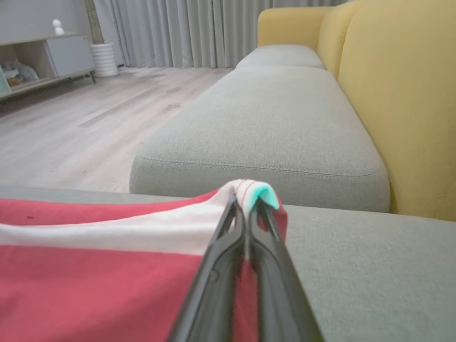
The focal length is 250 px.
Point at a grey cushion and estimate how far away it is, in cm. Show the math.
Position in the image: (271, 130)
Edge pixels: (163, 126), (371, 141)
Size in pixels = √((371 - 163)² + (141 - 126)²) = 209 px
Physical size ≈ 50.0 cm
Distance from the camera = focal length · physical size / size in pixels = 250 · 50.0 / 209 = 59.8 cm
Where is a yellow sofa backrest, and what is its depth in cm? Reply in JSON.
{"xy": [453, 73], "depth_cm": 36.5}
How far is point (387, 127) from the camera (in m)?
0.577
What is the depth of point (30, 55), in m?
2.139
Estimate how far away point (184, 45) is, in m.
3.325
